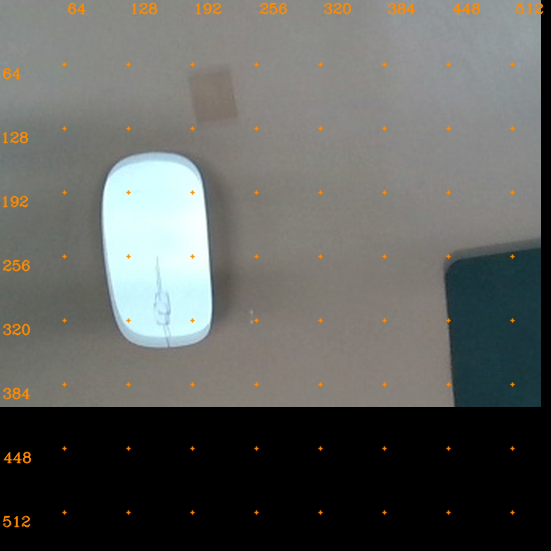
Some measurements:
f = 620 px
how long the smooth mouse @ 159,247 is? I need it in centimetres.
11.9 cm
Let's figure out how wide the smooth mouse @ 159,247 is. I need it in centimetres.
6.2 cm
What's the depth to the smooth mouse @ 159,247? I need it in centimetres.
35.7 cm
